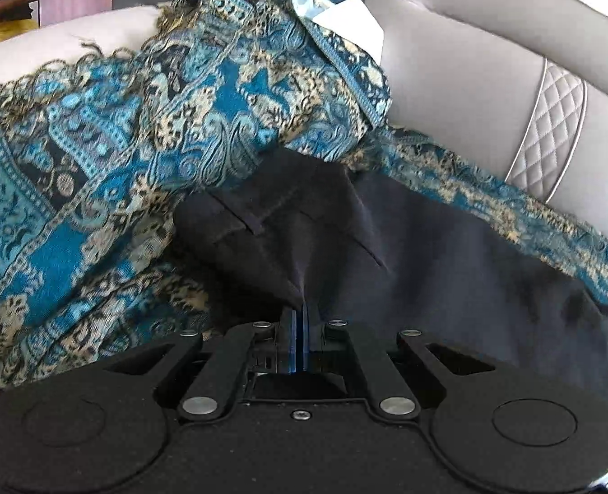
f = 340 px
distance camera to the point at (450, 150) (centimeters): 47.3
depth to the point at (171, 132) (centimeters): 25.0
the point at (360, 105) vs the point at (231, 41) nearer camera: point at (231, 41)
depth of the point at (579, 128) (centimeters): 36.3
3D distance between the point at (360, 105) and the point at (231, 41) (centimeters): 20.1
